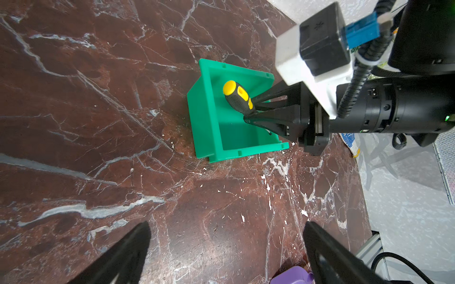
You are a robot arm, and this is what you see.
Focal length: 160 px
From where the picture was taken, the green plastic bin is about 31 cm away.
